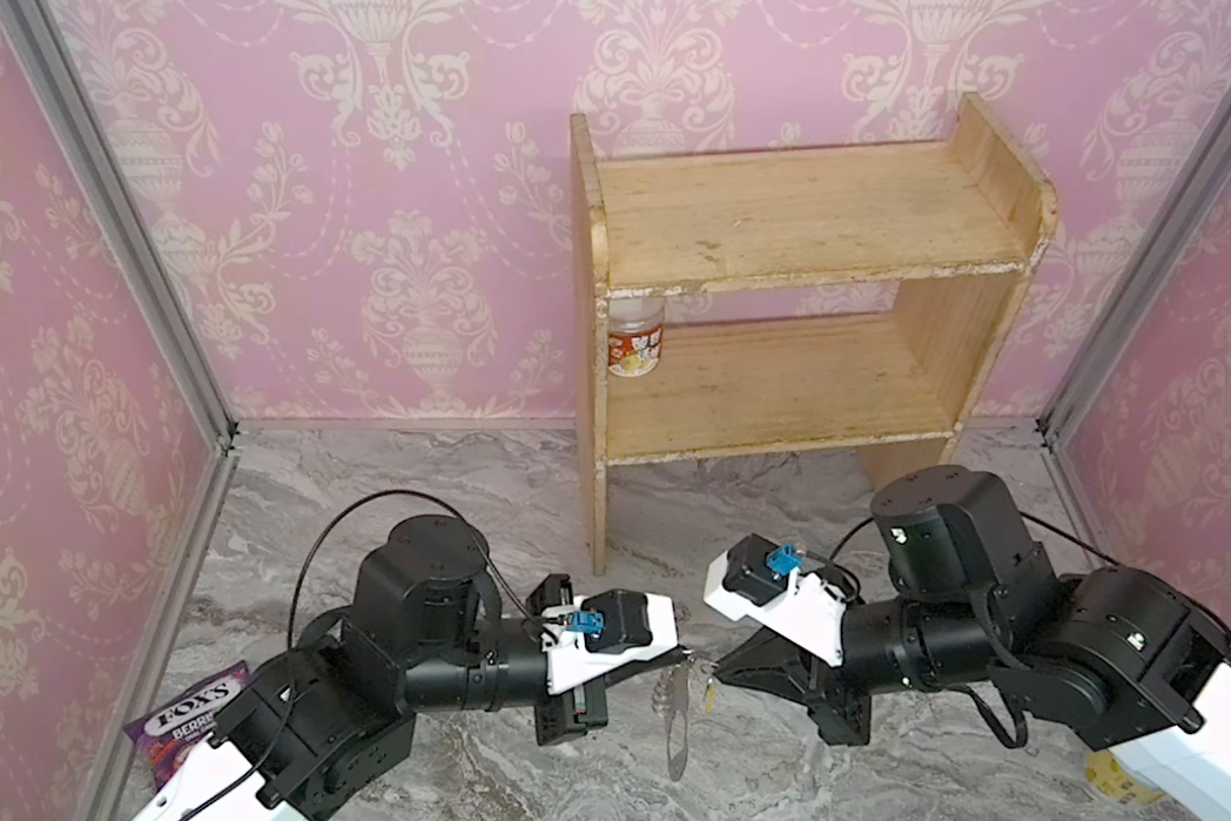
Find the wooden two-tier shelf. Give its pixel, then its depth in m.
(890, 394), 0.971 m
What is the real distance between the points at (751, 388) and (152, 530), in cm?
76.6
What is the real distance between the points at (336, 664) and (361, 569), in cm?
8.2
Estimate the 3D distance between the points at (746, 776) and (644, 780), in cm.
10.6
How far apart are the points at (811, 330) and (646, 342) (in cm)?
22.5
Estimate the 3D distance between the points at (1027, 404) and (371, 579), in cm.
110.7
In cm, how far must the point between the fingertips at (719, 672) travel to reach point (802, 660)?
8.3
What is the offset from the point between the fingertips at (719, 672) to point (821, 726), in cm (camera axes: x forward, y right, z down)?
-6.3, 5.6, 2.3
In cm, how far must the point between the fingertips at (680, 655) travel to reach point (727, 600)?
9.5
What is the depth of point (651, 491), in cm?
116.7
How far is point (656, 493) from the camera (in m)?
1.161
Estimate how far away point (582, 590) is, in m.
1.058
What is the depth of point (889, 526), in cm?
48.3
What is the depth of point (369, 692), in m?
0.501
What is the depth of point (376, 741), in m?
0.465
